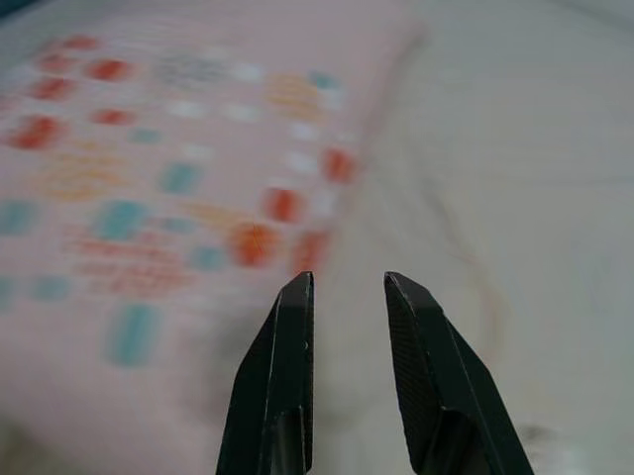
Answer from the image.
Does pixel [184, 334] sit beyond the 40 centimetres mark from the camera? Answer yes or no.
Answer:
no
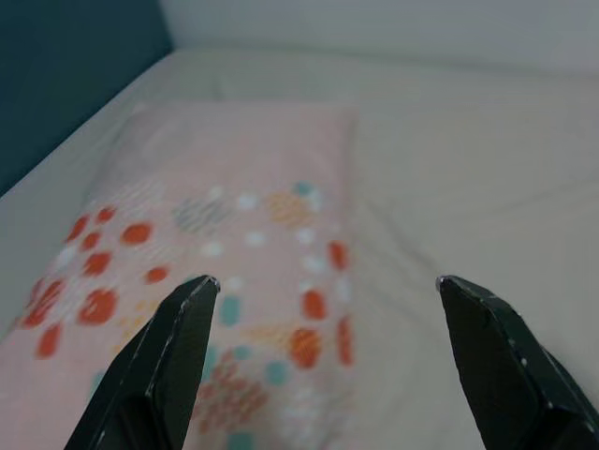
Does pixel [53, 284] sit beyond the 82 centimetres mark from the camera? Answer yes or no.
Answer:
no
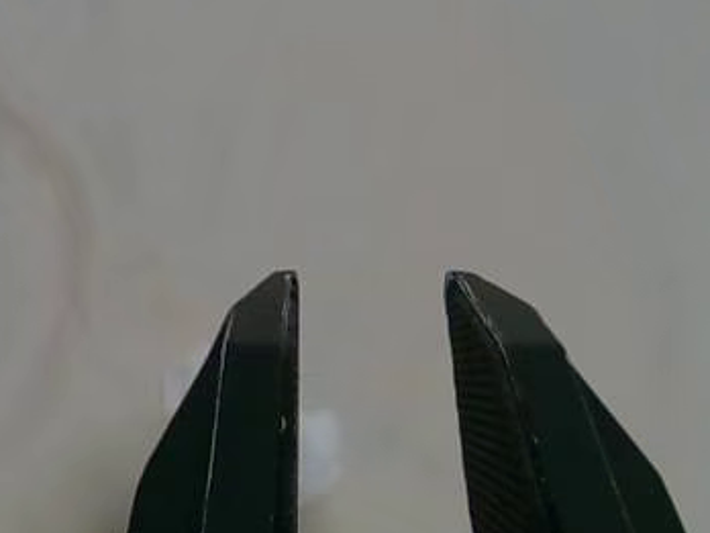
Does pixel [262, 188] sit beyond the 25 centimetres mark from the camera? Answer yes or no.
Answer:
yes
